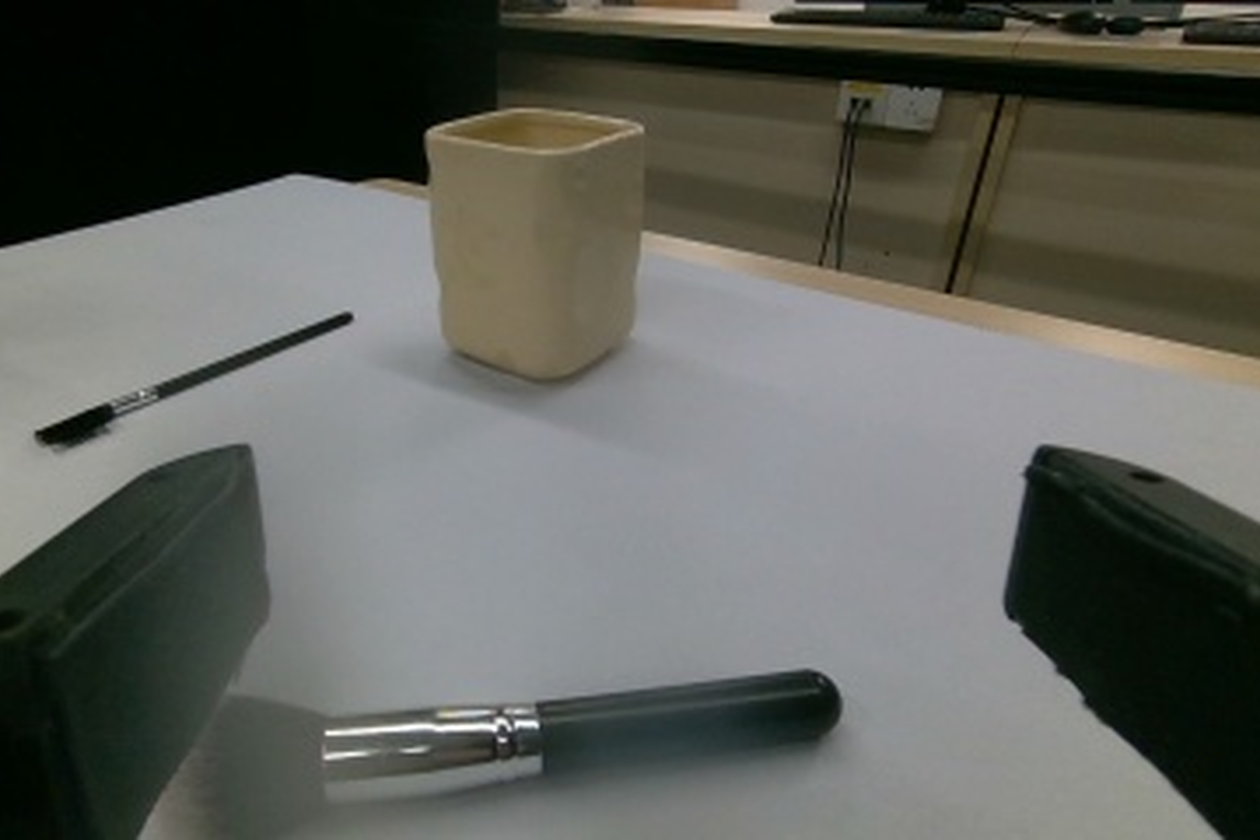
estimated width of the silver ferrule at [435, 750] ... 0.02m.
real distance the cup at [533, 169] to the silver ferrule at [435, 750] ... 0.22m.
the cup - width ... 0.09m.
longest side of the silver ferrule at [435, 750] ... 0.05m.
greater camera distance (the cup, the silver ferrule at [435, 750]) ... The cup.
